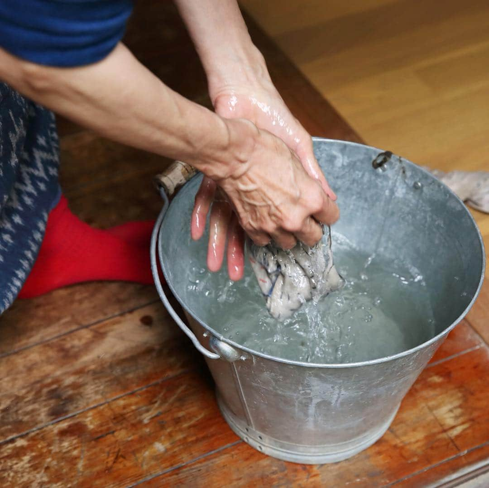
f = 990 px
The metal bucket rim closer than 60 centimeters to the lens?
No
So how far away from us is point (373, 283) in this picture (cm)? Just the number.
106.7
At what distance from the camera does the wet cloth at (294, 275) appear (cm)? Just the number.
96.5
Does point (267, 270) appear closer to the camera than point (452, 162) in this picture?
Yes
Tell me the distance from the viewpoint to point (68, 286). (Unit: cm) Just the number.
117.5
